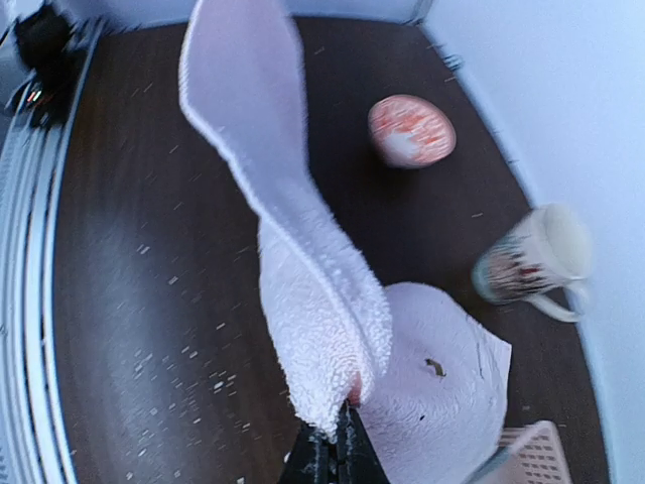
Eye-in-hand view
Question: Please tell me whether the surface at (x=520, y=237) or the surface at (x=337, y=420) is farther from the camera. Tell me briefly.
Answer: I think the surface at (x=520, y=237).

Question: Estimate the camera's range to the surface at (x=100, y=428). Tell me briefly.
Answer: Estimated at 261 mm.

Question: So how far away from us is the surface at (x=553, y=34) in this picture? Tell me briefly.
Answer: Looks like 405 mm.

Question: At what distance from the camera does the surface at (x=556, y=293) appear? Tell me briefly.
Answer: It's 441 mm away.

